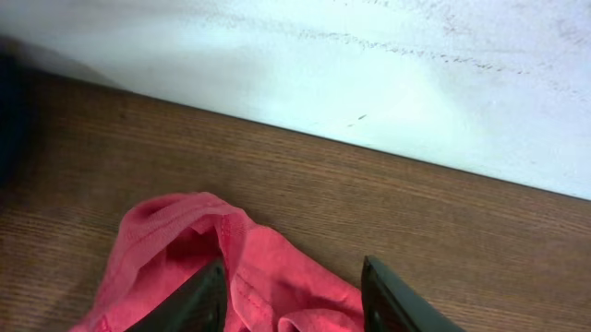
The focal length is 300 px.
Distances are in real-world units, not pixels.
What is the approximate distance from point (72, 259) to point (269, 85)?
0.137m

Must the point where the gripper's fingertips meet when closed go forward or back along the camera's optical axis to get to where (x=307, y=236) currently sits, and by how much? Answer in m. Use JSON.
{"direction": "forward", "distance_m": 0.084}

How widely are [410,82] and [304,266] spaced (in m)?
0.110

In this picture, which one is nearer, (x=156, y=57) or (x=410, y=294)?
(x=410, y=294)

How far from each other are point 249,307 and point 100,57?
0.154m

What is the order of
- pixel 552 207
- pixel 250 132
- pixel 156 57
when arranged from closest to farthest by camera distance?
pixel 156 57
pixel 250 132
pixel 552 207

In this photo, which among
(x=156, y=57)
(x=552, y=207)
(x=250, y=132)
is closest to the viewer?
(x=156, y=57)

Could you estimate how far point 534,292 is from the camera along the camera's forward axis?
7.60 inches

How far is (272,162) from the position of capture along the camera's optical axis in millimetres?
189

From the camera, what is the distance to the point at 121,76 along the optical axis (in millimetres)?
172

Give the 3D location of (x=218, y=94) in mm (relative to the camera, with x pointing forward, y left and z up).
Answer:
(173, 45, 42)

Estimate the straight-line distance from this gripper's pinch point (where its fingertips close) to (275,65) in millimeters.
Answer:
93

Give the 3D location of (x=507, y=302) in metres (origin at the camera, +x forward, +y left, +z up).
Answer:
(0.188, -0.134, -0.086)

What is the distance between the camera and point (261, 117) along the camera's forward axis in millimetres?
192

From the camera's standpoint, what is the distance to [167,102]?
18.9cm

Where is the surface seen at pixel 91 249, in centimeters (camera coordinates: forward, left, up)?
(15.7, 10.8, -4.4)

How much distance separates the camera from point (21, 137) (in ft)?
0.539

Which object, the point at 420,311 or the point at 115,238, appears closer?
the point at 420,311

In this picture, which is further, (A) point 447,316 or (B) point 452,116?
(A) point 447,316

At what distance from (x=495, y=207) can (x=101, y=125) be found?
0.860 feet

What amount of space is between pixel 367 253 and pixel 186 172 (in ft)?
0.388

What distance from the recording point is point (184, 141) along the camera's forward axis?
0.602 ft

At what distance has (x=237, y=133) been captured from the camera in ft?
0.627

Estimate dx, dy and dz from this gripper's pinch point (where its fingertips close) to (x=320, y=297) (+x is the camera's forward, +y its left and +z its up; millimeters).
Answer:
(69, -14, -38)

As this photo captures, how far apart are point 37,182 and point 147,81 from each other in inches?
3.18

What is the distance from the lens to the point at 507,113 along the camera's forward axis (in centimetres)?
14.5

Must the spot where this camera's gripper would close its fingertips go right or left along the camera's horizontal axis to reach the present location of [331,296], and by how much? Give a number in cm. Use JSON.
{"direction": "right", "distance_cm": 2.0}
